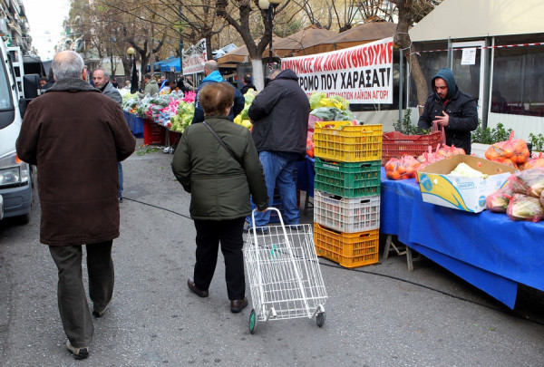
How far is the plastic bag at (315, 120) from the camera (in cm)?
734.4
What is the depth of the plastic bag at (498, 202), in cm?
395.9
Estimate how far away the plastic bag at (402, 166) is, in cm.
525.4
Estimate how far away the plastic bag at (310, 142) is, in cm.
681.6
